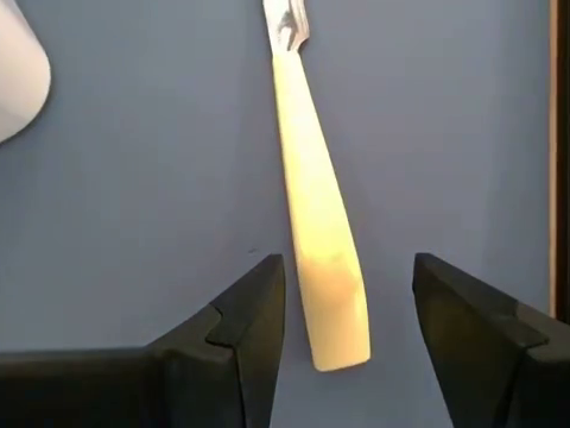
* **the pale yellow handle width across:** 1.7cm
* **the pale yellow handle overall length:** 10.9cm
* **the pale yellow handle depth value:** 11.7cm
